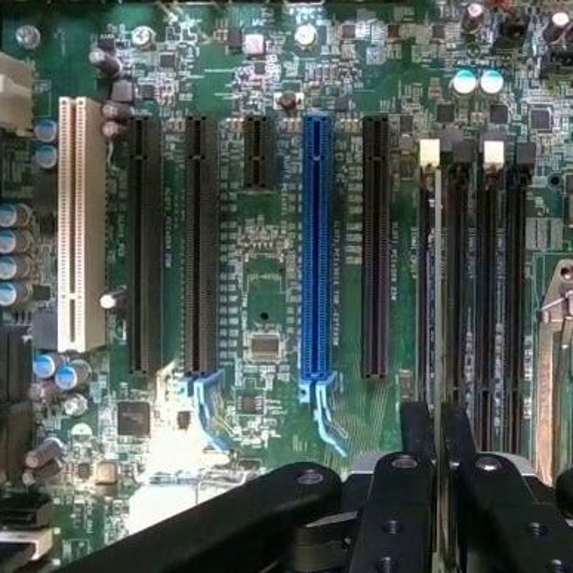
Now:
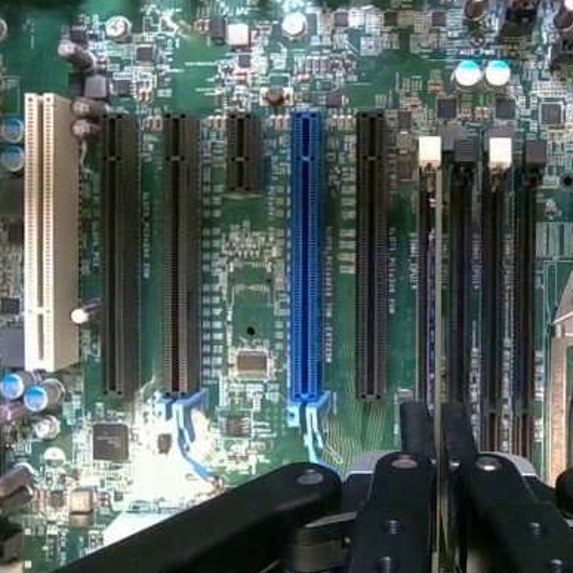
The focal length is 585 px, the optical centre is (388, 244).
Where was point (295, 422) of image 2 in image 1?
[306, 399]
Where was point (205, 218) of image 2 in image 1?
[222, 212]
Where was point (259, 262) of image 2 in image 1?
[273, 253]
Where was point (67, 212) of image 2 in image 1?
[96, 206]
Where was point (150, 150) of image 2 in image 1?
[172, 149]
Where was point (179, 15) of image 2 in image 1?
[200, 25]
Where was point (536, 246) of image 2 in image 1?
[526, 240]
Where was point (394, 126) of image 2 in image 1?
[397, 129]
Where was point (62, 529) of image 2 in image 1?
[89, 498]
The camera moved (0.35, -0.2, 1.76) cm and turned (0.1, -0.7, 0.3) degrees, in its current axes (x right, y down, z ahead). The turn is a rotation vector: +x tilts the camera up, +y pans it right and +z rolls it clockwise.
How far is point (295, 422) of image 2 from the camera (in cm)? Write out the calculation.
Same point in image 1: (306, 399)
Lens distortion: small
Corrected for the turn = (306, 399) rotated by (-0.1, 0.7, -0.3) degrees = (314, 400)
Parallax in y = 400 - 422 = -22 px
Pixels from centre = 400 - 244 = 156 px
Depth = (focal length * move down - pixels from centre * move ahead) / parallax = (585 * (-0.2) - 156 * 1.76) / (-22) = (-117 - 274.56) / (-22) = -391.56 / (-22) = 17.8 cm
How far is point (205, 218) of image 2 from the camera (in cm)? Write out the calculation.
Same point in image 1: (222, 212)
Lens distortion: small
Corrected for the turn = (222, 212) rotated by (-0.1, 0.7, -0.3) degrees = (230, 214)
Parallax in x = 230 - 205 = 25 px
Pixels from centre = 230 - 388 = -158 px
Depth = (focal length * move right - pixels from centre * move ahead) / parallax = (585 * 0.35 - (-158) * 1.76) / 25 = (204.75 - (-278.08)) / 25 = 482.83 / 25 = 19.3 cm
